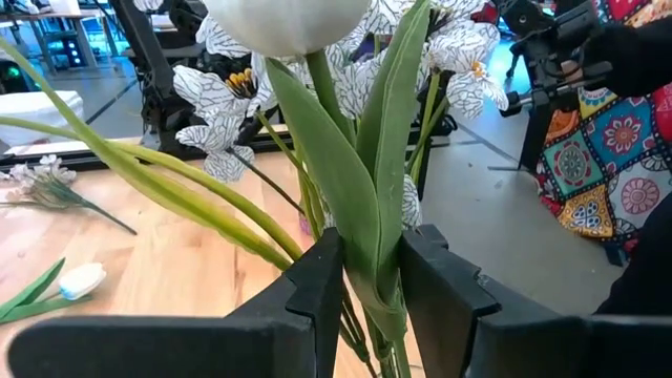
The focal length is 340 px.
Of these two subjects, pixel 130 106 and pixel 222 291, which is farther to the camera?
pixel 130 106

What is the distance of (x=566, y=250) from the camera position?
1.868m

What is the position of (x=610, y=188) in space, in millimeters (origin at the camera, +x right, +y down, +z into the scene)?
(1475, -26, 1827)

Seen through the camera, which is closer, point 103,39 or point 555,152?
point 555,152

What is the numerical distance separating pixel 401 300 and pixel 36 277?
1.741 ft

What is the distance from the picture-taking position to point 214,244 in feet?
1.662

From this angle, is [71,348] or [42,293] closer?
[71,348]

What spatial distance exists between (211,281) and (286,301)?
418 millimetres

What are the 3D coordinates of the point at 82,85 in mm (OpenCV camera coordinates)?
(-3352, -1408, 4398)

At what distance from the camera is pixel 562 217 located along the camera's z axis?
7.080ft

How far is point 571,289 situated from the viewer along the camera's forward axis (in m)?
1.608

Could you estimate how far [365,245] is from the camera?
3.89 inches

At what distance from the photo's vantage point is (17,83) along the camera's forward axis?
3.826 m

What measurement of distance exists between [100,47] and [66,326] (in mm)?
6341

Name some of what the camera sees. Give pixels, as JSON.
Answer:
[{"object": "white tulip", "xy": [289, 24]}]

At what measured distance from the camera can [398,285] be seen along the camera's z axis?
0.352 ft

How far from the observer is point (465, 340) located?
0.062 meters

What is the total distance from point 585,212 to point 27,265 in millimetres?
2436
